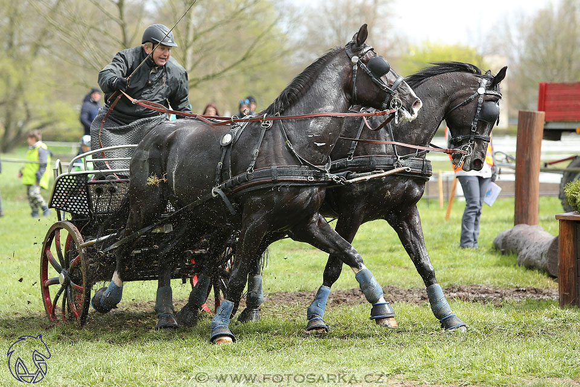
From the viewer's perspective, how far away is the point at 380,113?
9094mm

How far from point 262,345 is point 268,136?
1552 mm

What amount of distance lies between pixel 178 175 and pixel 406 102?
2095 millimetres

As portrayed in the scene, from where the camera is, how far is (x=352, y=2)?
6094 cm

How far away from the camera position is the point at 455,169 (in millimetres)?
11539

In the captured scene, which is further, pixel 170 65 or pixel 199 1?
pixel 199 1

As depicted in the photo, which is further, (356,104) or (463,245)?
(463,245)

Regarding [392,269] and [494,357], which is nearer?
[494,357]

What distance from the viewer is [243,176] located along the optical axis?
9.12m

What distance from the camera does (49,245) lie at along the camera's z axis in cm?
1234

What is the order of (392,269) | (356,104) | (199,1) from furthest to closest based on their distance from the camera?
1. (199,1)
2. (392,269)
3. (356,104)

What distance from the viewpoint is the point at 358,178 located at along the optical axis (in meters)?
9.44

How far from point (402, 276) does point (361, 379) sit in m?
8.05

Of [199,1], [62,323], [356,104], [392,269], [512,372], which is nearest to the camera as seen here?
[512,372]

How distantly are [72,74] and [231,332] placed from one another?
107 ft

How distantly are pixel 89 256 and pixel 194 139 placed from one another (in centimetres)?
174

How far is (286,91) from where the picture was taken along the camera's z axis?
374 inches

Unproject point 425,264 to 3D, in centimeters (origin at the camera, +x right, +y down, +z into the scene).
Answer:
(111, 58, 1036)

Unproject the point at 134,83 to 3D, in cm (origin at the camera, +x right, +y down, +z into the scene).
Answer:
(-146, -103, 1181)

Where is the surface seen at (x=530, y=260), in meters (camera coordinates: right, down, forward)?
(2.98, 0.83, 15.59)

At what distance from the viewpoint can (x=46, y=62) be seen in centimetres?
5203

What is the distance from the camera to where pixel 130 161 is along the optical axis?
11016mm

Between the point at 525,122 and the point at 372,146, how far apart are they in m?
8.02
